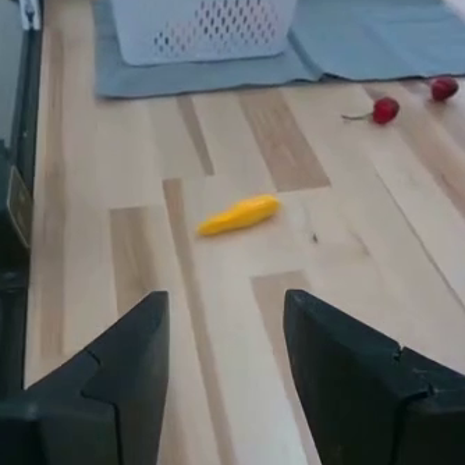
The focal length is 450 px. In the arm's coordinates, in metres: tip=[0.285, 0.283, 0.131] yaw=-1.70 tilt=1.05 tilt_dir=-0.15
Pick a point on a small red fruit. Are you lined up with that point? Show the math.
Small red fruit: at (444, 87)
Where the gripper would land if lowered straight down: (193, 455)
Offset right in the picture ≈ 0.245 m
Offset up in the picture ≈ 0.328 m
Picture right, in the arm's axes = (cos(yaw), sin(yaw)) = (cos(-1.70), sin(-1.70)) = (-0.129, -0.992)
Picture up, in the arm's axes = (-sin(yaw), cos(yaw)) = (0.992, -0.129)
Move = offset right × picture right + offset up × picture up = 0.245 × (-0.129, -0.992) + 0.328 × (0.992, -0.129) = (0.294, -0.285) m
New position = tip + move = (0.285, 0.283) + (0.294, -0.285) = (0.579, -0.002) m
Distance to move = √(0.294² + (-0.285)²) = 0.409 m
Lined up (within 0.02 m)? 0.409 ≥ 0.02, so no
